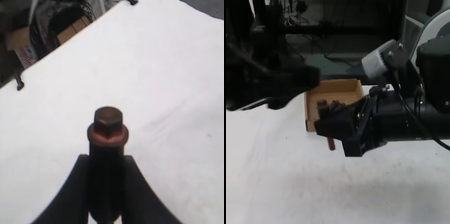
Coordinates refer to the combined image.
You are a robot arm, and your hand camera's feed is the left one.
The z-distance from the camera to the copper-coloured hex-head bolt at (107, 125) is 4 inches.
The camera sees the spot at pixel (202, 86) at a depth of 15 inches.
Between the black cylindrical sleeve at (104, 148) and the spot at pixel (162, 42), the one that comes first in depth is the black cylindrical sleeve at (104, 148).
